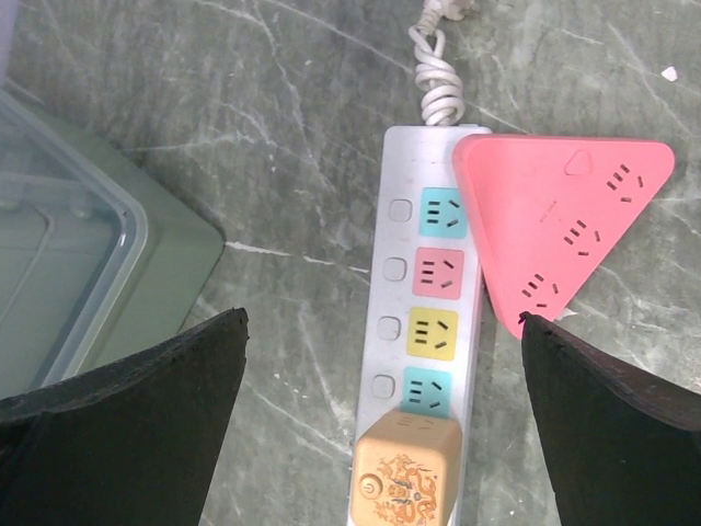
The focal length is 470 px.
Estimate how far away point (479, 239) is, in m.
0.296
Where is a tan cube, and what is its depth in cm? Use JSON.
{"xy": [408, 449], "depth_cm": 26.9}
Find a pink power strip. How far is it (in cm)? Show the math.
Pixel: (559, 192)
Endpoints: (558, 315), (564, 138)
Apparent size = √((564 − 558)² + (315 − 138)²) = 177 px
Physical size ≈ 11.2 cm
Distance = focal length × physical size ÷ apparent size = 470 × 11.2 ÷ 177 = 29.7 cm
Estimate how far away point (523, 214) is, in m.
0.285
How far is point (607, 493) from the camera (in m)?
0.087
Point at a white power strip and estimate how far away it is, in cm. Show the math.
Pixel: (424, 301)
Endpoints: (367, 316), (479, 327)
Apparent size = √((479 − 367)² + (327 − 316)²) = 113 px
Physical size ≈ 8.0 cm
Distance = focal length × physical size ÷ apparent size = 470 × 8.0 ÷ 113 = 33.3 cm
